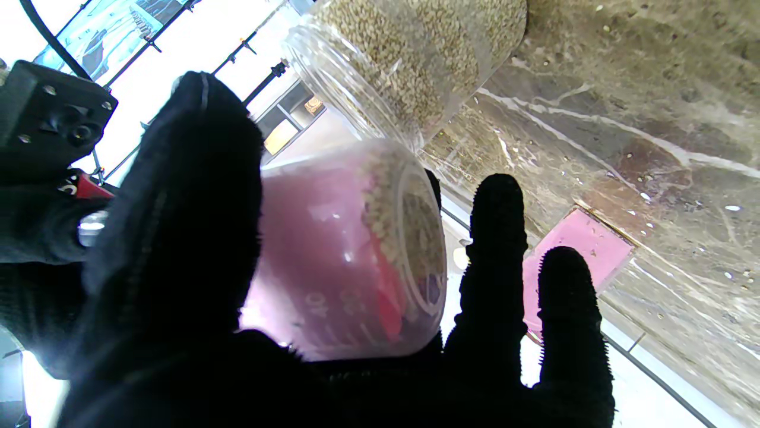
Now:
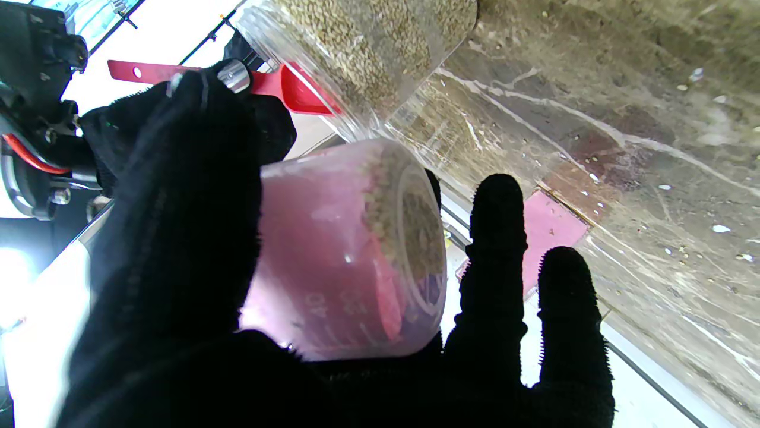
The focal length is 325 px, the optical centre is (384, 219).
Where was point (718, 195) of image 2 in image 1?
out of view
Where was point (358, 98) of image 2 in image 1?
[406, 117]
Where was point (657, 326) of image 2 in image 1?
[704, 352]
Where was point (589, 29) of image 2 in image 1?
[659, 43]
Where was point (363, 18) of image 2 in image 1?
[415, 36]
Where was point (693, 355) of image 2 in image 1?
[744, 384]
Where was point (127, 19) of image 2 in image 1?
[152, 43]
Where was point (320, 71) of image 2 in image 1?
[369, 90]
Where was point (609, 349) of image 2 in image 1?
[646, 375]
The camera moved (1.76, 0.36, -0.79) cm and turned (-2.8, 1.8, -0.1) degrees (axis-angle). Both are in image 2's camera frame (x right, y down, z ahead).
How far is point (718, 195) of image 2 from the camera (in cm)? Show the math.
Match in image 1: out of view, so can't triangulate
Depth by eye ≈ 13.9 cm
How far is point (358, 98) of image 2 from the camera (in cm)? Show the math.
Match in image 1: (406, 117)
Lens distortion: small
Corrected for the turn = (406, 117) rotated by (2.8, -1.8, 0.1) degrees = (396, 99)
Parallax in x = 396 - 358 = 38 px
Pixels from centre = 396 - 384 = 12 px
Depth = (focal length × move right - pixels from centre × move ahead) / parallax = (325 × 1.76 - 12 × (-0.79)) / 38 = (572 - (-9.48)) / 38 = 581.48 / 38 = 15.3 cm
